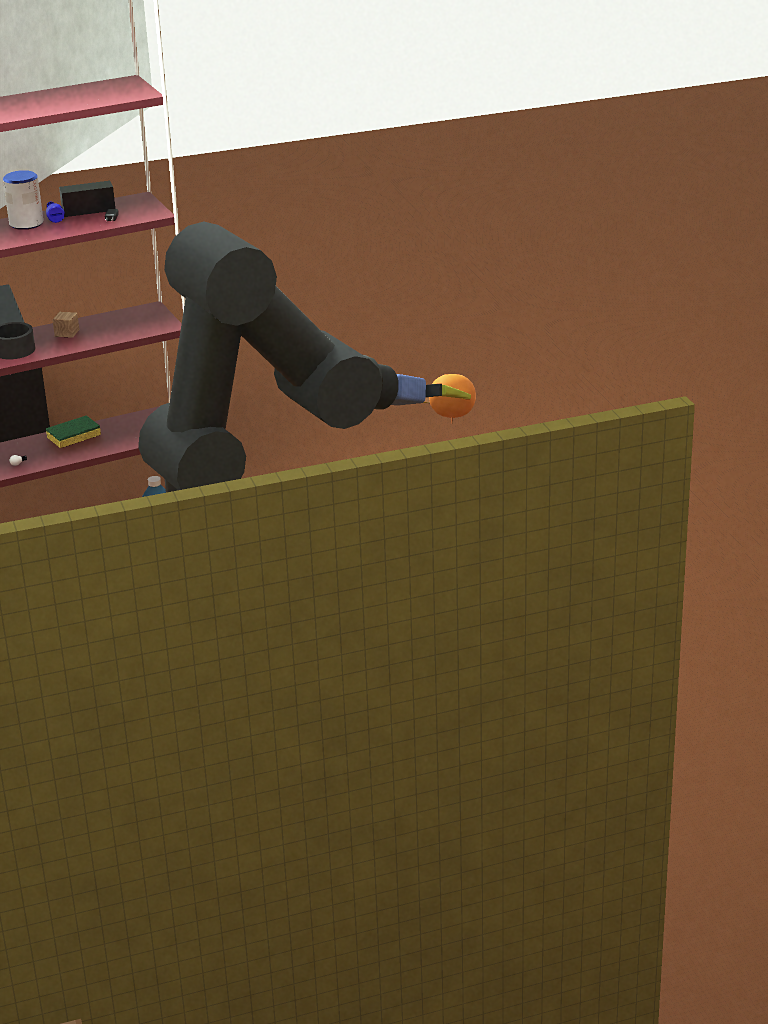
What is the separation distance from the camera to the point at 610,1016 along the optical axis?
2237 millimetres

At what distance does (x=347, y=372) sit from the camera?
2525 mm

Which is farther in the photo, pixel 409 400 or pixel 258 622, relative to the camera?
pixel 409 400

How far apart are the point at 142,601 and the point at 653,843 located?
723 millimetres

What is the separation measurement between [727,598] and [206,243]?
2.04m

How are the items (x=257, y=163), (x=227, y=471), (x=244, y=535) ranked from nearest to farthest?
(x=244, y=535) < (x=227, y=471) < (x=257, y=163)

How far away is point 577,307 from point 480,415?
2.515 ft

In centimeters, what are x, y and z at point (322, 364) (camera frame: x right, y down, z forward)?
(-8.5, -20.3, 252.1)

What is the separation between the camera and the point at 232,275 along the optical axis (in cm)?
239.9

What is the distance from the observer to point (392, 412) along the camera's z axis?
195.10 inches

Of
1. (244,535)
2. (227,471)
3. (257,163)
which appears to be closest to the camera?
(244,535)

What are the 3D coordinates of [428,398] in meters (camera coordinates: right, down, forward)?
(0.068, -0.173, 2.795)

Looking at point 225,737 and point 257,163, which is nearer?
point 225,737

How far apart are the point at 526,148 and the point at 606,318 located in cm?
155.5

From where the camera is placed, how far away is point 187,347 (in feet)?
8.08

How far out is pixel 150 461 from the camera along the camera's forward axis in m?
2.55

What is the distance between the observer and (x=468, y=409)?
2767 millimetres

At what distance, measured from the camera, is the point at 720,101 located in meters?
7.20

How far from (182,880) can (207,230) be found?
928mm

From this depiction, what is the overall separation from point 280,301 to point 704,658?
5.759 feet

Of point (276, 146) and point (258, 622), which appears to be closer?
point (258, 622)

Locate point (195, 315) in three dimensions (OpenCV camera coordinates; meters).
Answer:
(-0.251, -0.262, 2.443)

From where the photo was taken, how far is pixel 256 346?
250.3cm
